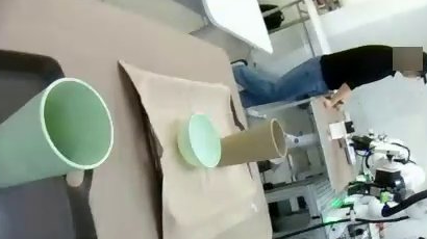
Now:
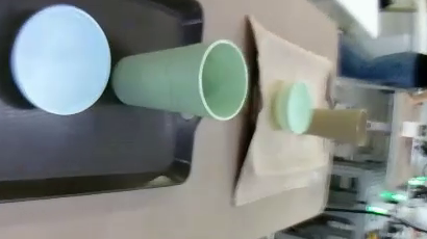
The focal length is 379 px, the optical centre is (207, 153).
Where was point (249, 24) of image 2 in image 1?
[123, 70]
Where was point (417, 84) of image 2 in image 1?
[330, 85]
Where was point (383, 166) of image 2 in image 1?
[325, 176]
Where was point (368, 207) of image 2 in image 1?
[323, 219]
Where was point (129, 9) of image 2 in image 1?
out of view
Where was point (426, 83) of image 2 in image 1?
[338, 80]
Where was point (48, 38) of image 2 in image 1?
out of view
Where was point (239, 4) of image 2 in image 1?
[105, 51]
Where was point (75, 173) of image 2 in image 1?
out of view
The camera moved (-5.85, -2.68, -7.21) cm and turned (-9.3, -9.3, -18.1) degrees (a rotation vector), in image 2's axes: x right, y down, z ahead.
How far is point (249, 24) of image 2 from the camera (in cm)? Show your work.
Same point in image 1: (123, 70)
Lens distortion: too large to triangulate
Depth by eye: about 71.3 cm
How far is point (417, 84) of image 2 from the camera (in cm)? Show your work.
Same point in image 1: (330, 85)
Lens distortion: too large to triangulate
Depth by eye: about 234.3 cm
